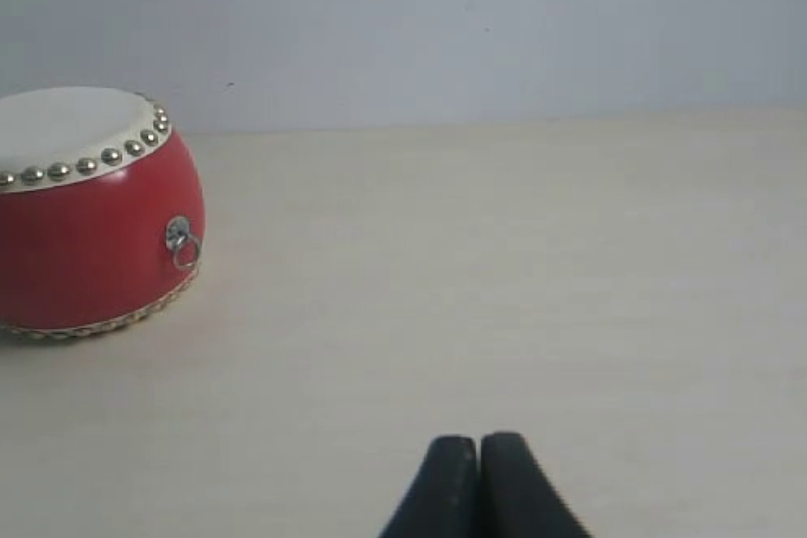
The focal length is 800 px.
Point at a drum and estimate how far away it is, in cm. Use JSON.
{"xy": [61, 224], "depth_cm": 38.5}
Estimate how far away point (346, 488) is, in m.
0.350
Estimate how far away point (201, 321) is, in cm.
45.2
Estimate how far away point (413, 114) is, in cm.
68.6
